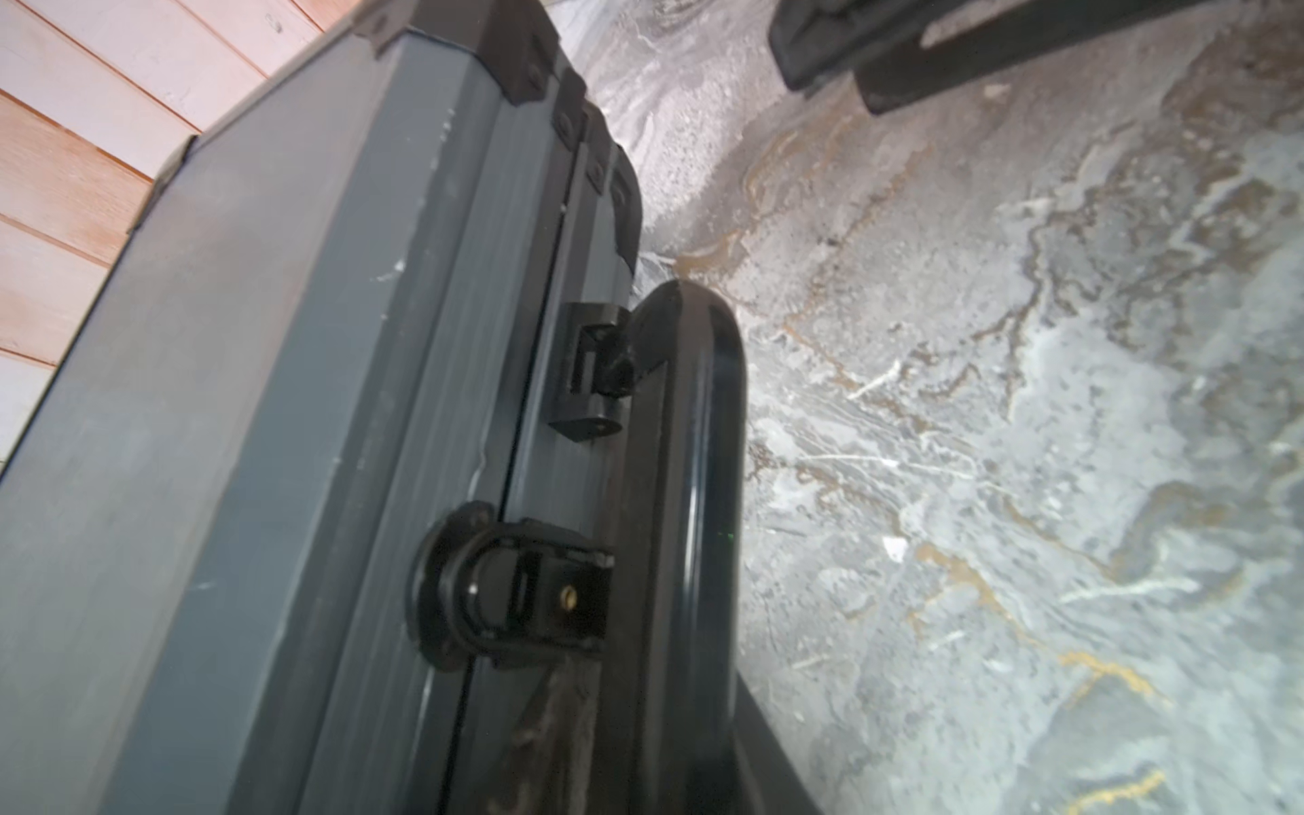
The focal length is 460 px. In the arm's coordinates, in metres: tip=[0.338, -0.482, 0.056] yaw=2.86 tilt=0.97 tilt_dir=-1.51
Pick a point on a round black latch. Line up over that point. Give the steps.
Round black latch: pixel (509, 593)
Spot straight below the gripper: (707, 663)
Offset right in the image ≈ -0.020 m
Offset up in the image ≈ 0.014 m
Image right, in the arm's axes = (cos(yaw), sin(yaw)) = (cos(2.86), sin(2.86)) = (-0.961, 0.278)
Image up, in the arm's axes = (-sin(yaw), cos(yaw)) = (-0.278, -0.961)
Move = offset right × image right + offset up × image up = -0.020 × (-0.961, 0.278) + 0.014 × (-0.278, -0.961) = (0.015, -0.019) m
Target = tip + move = (0.338, -0.482) + (0.015, -0.019) = (0.353, -0.501) m
Distance to move = √(0.015² + (-0.019)²) = 0.024 m
Already lined up (within 0.02 m)? 0.024 ≥ 0.02, so no
